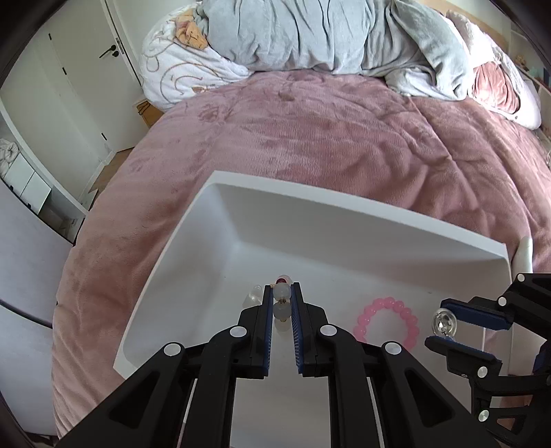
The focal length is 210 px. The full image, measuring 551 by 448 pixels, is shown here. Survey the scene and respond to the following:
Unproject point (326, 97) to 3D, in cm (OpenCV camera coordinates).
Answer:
(12.1, -34.4, 42.6)

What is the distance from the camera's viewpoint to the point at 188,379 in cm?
6.3

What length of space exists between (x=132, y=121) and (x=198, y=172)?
1781mm

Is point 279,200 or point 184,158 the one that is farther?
point 184,158

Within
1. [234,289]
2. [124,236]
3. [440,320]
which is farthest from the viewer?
[124,236]

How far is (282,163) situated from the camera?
0.311 meters

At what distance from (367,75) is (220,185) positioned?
26.54 inches

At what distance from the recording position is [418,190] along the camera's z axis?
0.849 feet

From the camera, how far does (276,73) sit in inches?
21.21

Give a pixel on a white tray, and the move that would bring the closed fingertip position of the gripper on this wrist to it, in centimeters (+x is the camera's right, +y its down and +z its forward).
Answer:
(344, 214), offset (4.9, -5.2, 1.8)

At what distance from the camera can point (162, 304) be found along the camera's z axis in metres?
0.140

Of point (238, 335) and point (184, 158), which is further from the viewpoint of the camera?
point (184, 158)

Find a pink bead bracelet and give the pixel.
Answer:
[387, 322]

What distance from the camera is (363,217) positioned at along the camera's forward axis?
14.4cm

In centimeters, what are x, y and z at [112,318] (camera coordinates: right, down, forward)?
(-20.6, 10.0, 19.0)

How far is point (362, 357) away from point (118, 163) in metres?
2.223

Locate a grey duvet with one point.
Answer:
[327, 37]

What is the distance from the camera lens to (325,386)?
0.164 m

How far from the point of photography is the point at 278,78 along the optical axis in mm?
515

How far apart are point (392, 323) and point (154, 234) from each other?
1.017ft
